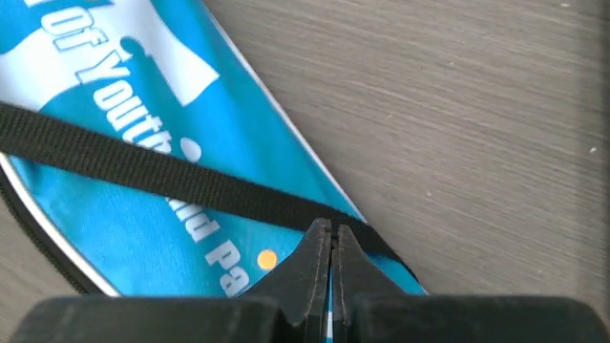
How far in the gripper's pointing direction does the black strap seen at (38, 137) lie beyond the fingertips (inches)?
Close to 1.0 inches.
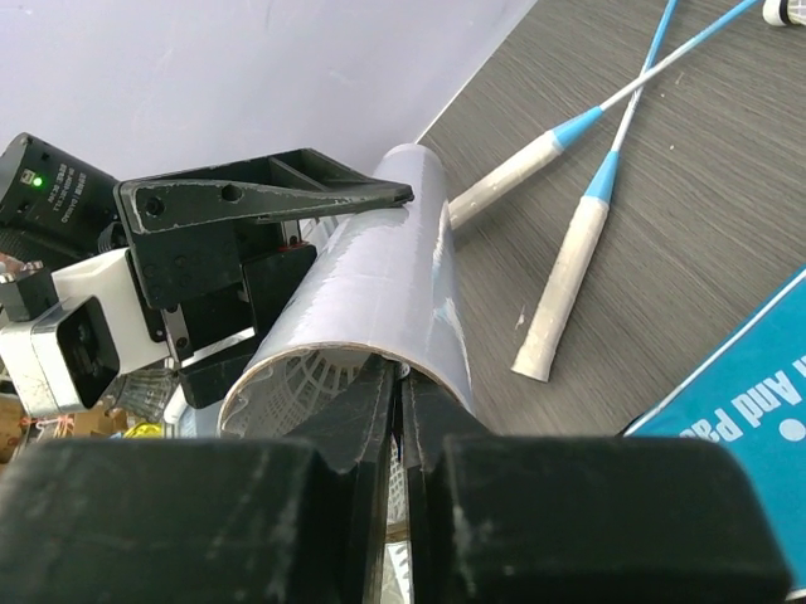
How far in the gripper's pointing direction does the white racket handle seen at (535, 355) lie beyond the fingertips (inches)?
Close to 5.5 inches.
